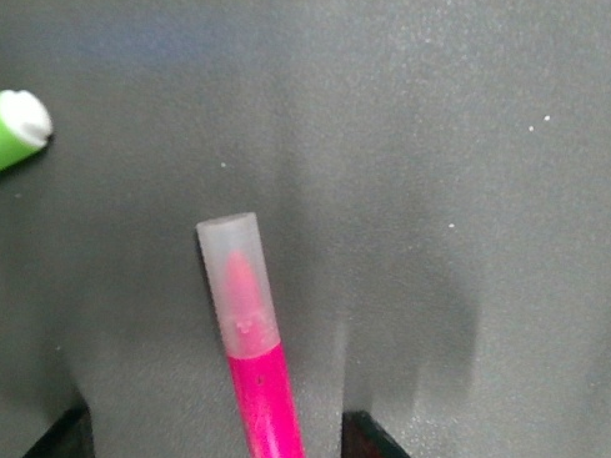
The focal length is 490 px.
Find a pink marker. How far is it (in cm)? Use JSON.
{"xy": [229, 240], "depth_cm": 12.5}
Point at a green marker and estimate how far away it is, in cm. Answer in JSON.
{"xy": [4, 129], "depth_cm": 11.4}
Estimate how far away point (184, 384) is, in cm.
13.9
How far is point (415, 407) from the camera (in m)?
0.136
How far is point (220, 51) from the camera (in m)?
0.118
